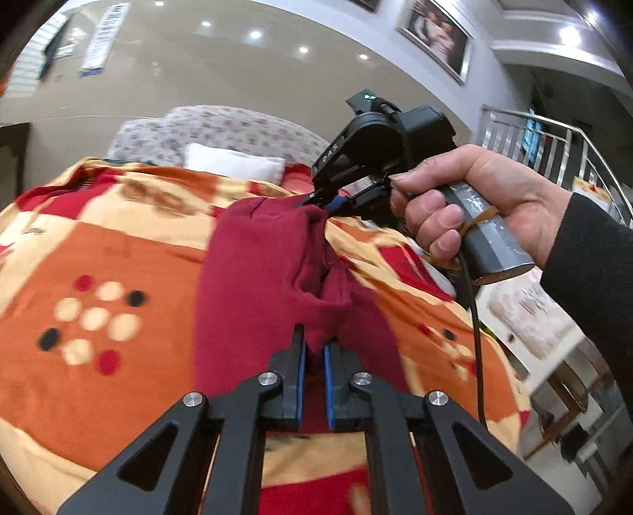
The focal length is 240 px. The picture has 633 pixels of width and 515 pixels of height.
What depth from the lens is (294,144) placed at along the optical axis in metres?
1.028

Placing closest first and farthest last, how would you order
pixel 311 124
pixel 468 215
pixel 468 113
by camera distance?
pixel 468 215 → pixel 311 124 → pixel 468 113

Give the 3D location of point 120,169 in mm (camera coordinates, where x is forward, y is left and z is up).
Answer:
(436, 498, 248)

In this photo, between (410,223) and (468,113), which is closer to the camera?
(410,223)

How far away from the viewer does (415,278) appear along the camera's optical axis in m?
0.651

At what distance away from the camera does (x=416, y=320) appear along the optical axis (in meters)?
0.403

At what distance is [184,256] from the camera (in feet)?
1.034

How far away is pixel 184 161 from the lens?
2.681 feet

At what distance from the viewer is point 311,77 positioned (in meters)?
1.115

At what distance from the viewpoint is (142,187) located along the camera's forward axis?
15.63 inches

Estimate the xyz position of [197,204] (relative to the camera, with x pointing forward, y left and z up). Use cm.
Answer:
(47.2, 25.6, 13.4)

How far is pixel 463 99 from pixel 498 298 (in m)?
2.058

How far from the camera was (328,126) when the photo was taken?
1.304m

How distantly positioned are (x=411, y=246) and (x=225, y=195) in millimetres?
592

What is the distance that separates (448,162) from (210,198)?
1.907 feet

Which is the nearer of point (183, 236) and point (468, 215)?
point (468, 215)

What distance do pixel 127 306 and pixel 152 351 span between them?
72mm
